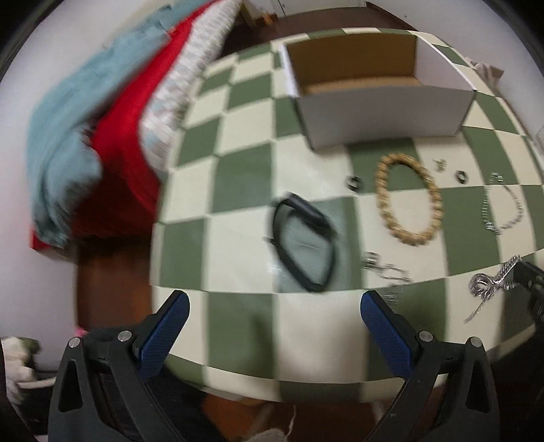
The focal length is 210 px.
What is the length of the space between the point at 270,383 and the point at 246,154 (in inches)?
9.12

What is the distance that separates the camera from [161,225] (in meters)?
0.235

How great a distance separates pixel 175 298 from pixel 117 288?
44.65 inches

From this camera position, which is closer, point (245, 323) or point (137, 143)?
point (245, 323)

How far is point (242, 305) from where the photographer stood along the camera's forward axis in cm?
17.6

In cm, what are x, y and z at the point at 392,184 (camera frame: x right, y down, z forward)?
(10.4, -4.0, 16.0)

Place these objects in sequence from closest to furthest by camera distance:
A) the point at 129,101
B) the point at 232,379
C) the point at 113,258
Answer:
the point at 232,379 → the point at 129,101 → the point at 113,258

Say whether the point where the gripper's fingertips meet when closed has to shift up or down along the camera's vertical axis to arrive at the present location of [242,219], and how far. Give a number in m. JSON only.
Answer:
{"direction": "up", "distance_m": 0.045}

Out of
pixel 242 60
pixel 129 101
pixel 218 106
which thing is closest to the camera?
pixel 218 106

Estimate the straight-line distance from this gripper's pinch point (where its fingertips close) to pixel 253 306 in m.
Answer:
0.055

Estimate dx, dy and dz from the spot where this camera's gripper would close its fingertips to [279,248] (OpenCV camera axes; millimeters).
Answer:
(5, -20, 41)

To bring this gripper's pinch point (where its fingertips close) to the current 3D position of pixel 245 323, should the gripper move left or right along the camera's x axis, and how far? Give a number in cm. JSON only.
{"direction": "left", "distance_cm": 2.4}

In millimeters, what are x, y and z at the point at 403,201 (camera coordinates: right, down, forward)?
(111, -25, 153)

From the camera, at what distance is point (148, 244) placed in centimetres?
84.0

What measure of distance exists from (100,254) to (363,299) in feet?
4.845

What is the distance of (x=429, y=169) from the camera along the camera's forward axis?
0.150 meters

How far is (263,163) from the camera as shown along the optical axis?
20.9 cm

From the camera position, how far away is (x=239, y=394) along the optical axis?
15.4 centimetres

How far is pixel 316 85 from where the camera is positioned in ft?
0.709

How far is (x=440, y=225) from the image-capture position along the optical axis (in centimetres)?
13.7

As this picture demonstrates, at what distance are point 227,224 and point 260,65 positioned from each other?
0.926ft

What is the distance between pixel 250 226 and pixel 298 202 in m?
0.059

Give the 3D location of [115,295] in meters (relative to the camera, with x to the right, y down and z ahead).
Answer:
(-0.858, 0.352, 0.850)

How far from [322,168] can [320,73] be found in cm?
14.1

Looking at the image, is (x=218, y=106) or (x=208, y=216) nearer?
(x=208, y=216)

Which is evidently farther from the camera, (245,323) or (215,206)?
(215,206)

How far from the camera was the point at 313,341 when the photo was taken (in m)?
0.148
